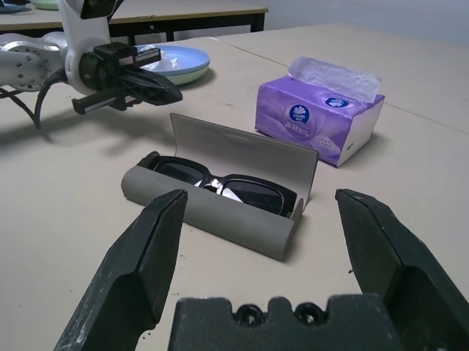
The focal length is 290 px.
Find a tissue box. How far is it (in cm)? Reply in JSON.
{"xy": [298, 112], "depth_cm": 32.5}
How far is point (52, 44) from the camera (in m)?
0.328
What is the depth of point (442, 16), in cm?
106.7
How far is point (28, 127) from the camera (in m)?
0.374
